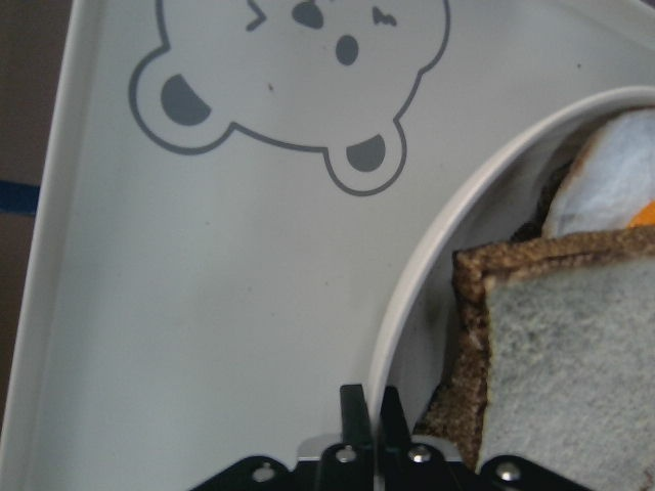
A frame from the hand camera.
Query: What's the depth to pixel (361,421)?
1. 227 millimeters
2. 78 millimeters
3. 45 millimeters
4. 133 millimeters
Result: 4.
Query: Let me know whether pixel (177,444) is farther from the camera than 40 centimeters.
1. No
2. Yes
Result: 1.
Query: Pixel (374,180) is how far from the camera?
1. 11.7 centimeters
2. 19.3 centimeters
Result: 2.
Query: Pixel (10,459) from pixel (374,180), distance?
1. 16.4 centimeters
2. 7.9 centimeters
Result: 1.
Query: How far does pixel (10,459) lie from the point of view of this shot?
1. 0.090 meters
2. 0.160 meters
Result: 2.
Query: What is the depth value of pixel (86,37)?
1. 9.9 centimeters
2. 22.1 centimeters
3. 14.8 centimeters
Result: 3.
